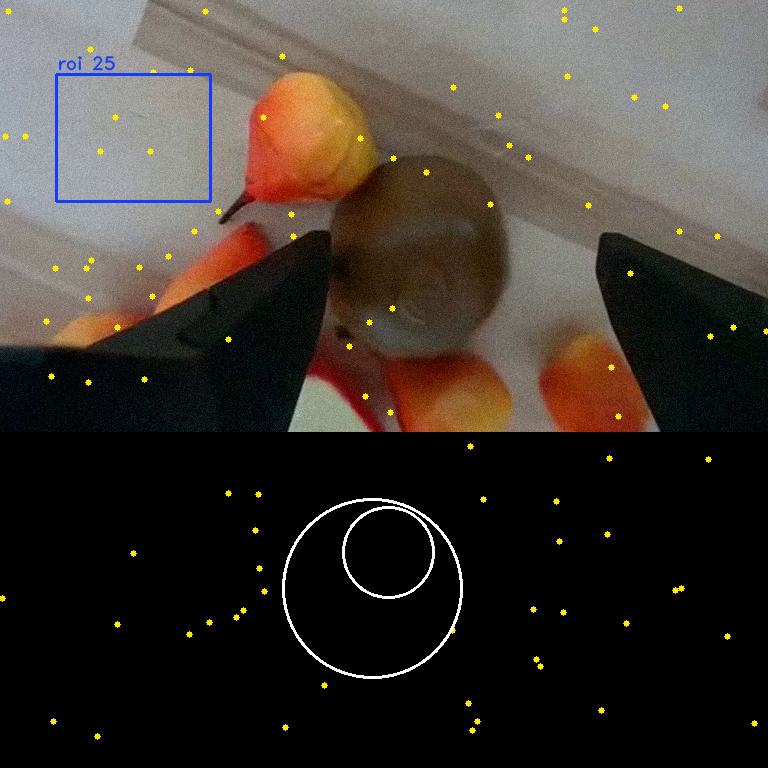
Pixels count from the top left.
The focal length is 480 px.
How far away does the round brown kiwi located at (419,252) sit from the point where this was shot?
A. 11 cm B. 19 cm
A.
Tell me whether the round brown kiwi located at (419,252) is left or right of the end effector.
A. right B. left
B.
